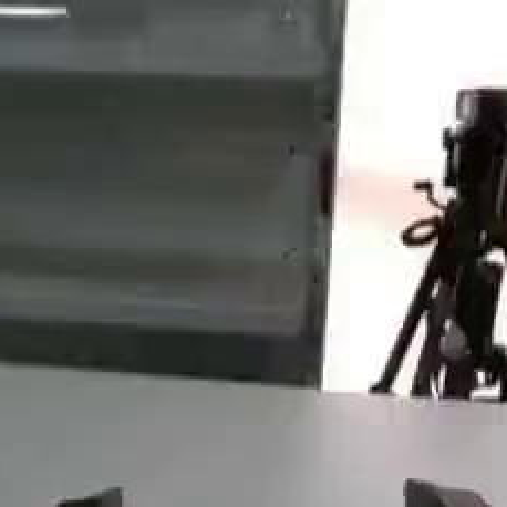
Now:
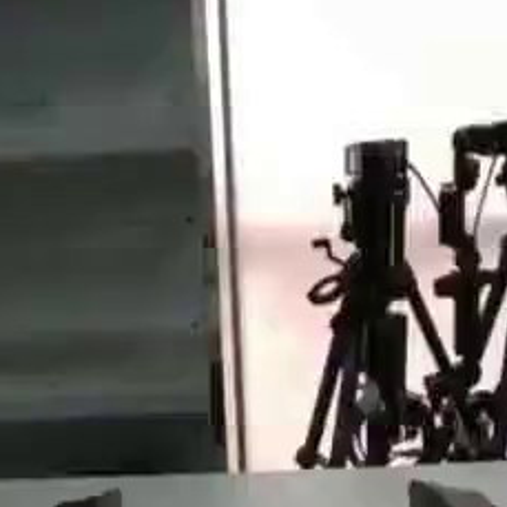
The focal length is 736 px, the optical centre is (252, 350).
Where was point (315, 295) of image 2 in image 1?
[408, 237]
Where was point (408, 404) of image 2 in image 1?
[492, 351]
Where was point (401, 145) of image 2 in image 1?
out of view
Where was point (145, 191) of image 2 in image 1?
[252, 117]
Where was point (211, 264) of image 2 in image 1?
[328, 192]
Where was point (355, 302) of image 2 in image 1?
[450, 247]
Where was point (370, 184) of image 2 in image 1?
[482, 132]
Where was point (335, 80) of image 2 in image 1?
[453, 20]
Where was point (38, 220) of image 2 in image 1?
[146, 136]
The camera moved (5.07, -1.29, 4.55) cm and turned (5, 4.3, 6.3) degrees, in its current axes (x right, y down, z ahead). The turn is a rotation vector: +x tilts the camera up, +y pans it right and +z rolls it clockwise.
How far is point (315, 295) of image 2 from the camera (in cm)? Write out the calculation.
Match in image 1: (408, 237)
Lens distortion: small
Without the rotation = (408, 237) rotated by (-5, -4.3, -6.3) degrees = (340, 290)
Disparity in x = 340 - 315 = 25 px
Pixels from centre = 340 - 252 = 88 px
Depth = (focal length * move right - pixels from centre * move ahead) / disparity = (736 * 5.07 - 88 * 4.55) / 25 = (3731.52 - 400.4) / 25 = 3331.12 / 25 = 133.2 cm
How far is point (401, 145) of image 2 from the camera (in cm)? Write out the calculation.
Match in image 1: out of view, so can't triangulate
Depth by eye: about 100.6 cm
